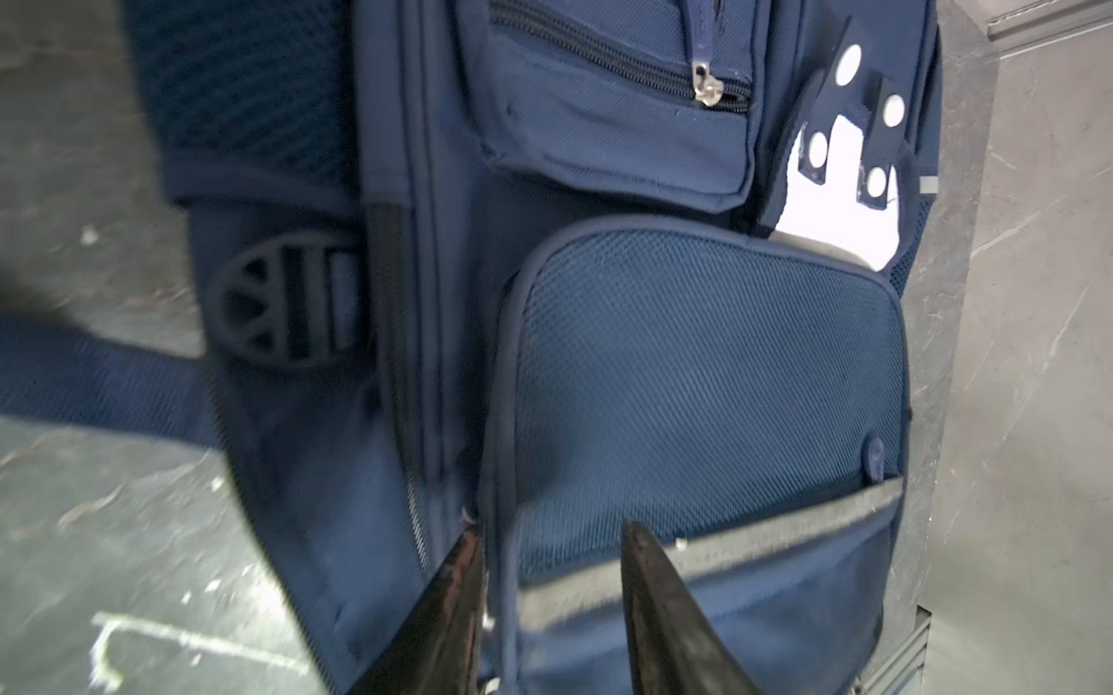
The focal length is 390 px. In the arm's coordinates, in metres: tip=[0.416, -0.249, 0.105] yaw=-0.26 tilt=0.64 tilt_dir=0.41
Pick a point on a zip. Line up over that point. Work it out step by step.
Zip: at (724, 95)
Where the gripper would land: (532, 532)
Error right in the picture: about 0.091 m
Error up in the picture: about 0.130 m
Picture right, in the arm's axes = (cos(yaw), sin(yaw)) = (cos(-0.26), sin(-0.26)) = (0.966, -0.257)
Picture up, in the arm's axes = (-sin(yaw), cos(yaw)) = (0.257, 0.966)
Move = error right * picture right + error up * picture up = 0.091 * (0.966, -0.257) + 0.130 * (0.257, 0.966) = (0.121, 0.102) m
New position = tip + move = (0.416, -0.249) + (0.121, 0.102) = (0.537, -0.147) m
Distance to move = sqrt(0.121^2 + 0.102^2) = 0.158 m
Lined up already (within 0.02 m)? 0.158 >= 0.02, so no
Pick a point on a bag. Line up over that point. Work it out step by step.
Bag: at (519, 331)
Where the gripper would land: (532, 532)
Error right in the picture: about -0.003 m
Error up in the picture: about 0.051 m
Picture right, in the arm's axes = (cos(yaw), sin(yaw)) = (cos(-0.26), sin(-0.26)) = (0.966, -0.257)
Picture up, in the arm's axes = (-sin(yaw), cos(yaw)) = (0.257, 0.966)
Move = error right * picture right + error up * picture up = -0.003 * (0.966, -0.257) + 0.051 * (0.257, 0.966) = (0.010, 0.050) m
New position = tip + move = (0.416, -0.249) + (0.010, 0.050) = (0.426, -0.199) m
Distance to move = sqrt(0.010^2 + 0.050^2) = 0.051 m
Lined up already (within 0.02 m)? 0.051 >= 0.02, so no
